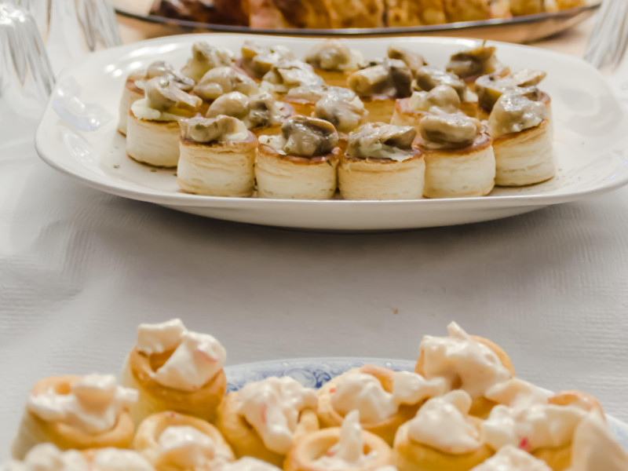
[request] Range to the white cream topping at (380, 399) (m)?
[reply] I'd estimate 0.407 meters.
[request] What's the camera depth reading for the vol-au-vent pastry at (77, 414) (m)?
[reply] I'd estimate 0.381 meters.
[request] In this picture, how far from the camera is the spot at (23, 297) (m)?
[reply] It's 0.599 meters away.
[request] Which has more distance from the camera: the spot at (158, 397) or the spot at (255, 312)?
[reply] The spot at (255, 312) is further away.
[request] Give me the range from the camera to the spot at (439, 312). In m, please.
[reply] Its depth is about 0.598 meters.
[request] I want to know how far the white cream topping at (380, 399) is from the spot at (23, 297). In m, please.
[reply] Just about 0.268 meters.
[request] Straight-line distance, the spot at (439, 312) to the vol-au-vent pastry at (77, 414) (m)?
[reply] Approximately 0.266 meters.
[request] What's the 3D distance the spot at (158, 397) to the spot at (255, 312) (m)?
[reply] Close to 0.193 meters.
